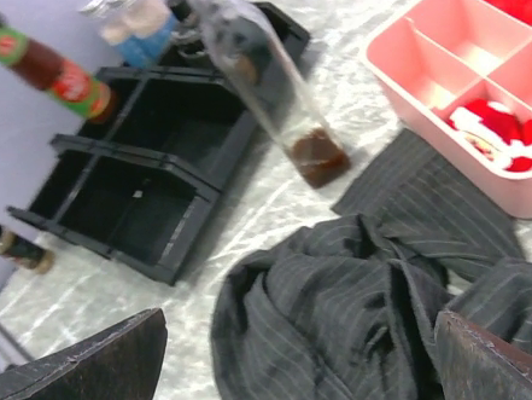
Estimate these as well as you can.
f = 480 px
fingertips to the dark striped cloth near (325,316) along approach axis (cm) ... 14.0
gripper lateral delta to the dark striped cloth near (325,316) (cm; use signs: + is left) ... -1.3
